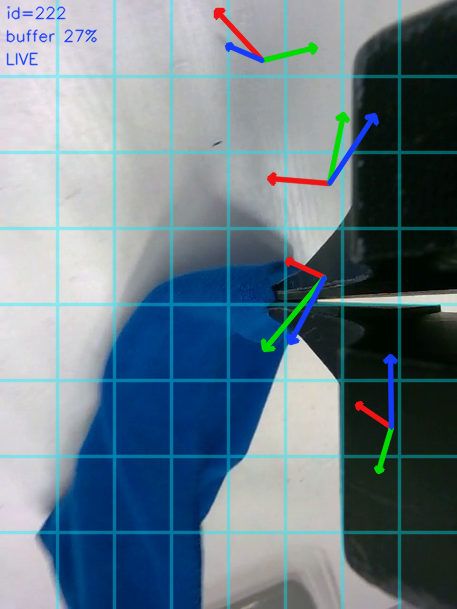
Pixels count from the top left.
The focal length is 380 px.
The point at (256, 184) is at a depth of 20.2 centimeters.
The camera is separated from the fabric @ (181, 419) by 22.4 centimeters.
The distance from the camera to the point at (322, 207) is 21.9 centimeters.
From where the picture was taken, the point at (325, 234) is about 22.8 centimeters away.
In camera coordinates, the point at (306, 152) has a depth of 20.0 centimeters.
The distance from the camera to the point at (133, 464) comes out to 21.9 centimeters.
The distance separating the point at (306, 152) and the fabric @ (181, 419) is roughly 16.8 centimeters.
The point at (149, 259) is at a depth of 20.8 centimeters.
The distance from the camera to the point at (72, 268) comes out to 20.1 centimeters.
